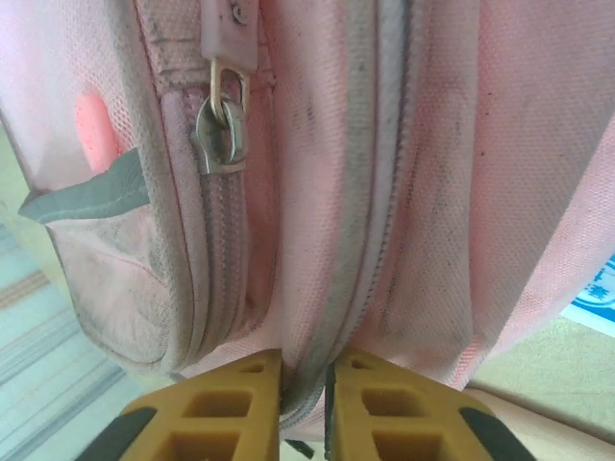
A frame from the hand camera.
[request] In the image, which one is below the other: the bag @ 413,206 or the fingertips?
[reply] the fingertips
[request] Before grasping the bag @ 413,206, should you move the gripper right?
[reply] yes
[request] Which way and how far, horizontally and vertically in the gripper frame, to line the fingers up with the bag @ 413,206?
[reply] 0.9 inches to the right, 1.6 inches up
